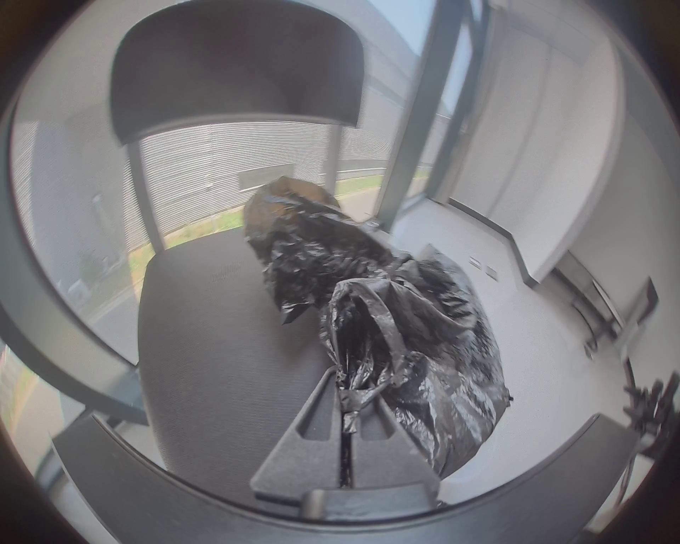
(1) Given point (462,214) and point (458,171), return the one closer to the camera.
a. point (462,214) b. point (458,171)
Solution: b
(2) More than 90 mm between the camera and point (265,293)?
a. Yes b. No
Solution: a
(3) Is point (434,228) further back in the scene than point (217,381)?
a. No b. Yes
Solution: b
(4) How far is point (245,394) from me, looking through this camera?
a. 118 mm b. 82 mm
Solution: a
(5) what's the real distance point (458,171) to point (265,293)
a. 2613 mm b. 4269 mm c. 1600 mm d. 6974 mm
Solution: a
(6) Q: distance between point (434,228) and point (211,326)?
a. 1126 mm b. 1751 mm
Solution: b
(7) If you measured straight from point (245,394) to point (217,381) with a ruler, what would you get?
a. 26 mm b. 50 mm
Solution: a
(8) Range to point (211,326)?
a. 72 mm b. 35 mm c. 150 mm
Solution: c
